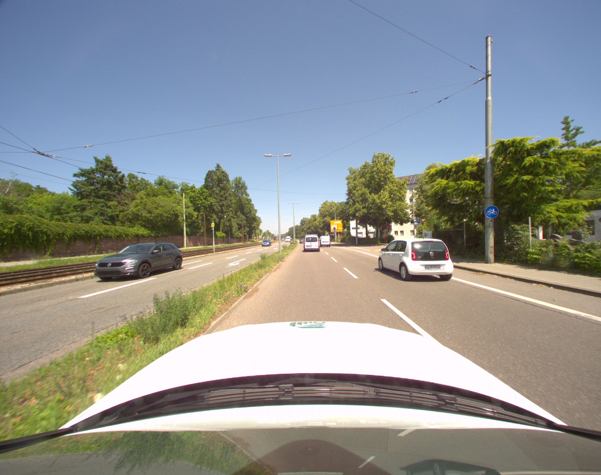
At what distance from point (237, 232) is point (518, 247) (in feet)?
249

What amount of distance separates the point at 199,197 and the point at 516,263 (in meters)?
50.4

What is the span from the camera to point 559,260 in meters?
8.33

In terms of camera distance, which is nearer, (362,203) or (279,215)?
(279,215)

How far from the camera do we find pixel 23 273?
458 inches

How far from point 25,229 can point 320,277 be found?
25159 mm

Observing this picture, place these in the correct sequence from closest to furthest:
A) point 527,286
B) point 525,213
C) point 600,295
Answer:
point 600,295 → point 527,286 → point 525,213

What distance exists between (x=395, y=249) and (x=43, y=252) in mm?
28805

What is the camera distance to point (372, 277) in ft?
28.1

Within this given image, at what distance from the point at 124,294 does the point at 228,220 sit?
6263 centimetres

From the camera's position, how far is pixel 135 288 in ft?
24.4

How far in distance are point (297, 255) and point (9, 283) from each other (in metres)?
15.2

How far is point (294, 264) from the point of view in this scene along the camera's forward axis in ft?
42.4

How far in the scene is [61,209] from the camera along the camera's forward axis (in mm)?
63789

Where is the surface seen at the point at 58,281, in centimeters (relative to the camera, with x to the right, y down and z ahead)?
(-981, 178, 895)

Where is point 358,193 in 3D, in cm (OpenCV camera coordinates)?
(896, -702, 3752)

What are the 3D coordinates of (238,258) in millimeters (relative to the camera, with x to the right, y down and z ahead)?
(-5323, 1770, 18122)

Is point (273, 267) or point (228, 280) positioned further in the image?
point (273, 267)

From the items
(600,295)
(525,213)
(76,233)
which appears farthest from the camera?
(76,233)

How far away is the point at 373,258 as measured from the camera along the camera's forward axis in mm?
15858

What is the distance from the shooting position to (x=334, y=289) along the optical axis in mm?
6576

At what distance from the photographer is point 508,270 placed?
353 inches
